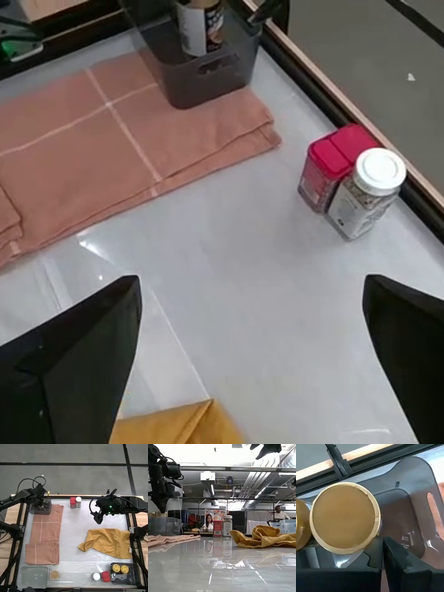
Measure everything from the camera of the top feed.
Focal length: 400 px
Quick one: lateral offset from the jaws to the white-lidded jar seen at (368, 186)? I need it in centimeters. Right 12.4 centimeters
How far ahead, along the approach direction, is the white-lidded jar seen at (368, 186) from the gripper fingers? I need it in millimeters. 255 millimeters
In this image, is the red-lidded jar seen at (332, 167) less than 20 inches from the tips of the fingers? Yes
